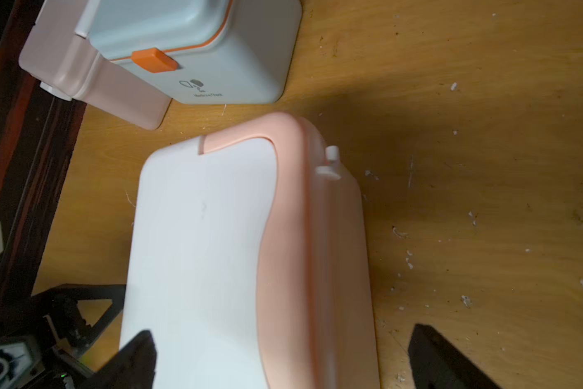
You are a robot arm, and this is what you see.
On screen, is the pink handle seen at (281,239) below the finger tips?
no
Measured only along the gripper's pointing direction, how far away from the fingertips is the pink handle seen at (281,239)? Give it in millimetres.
58
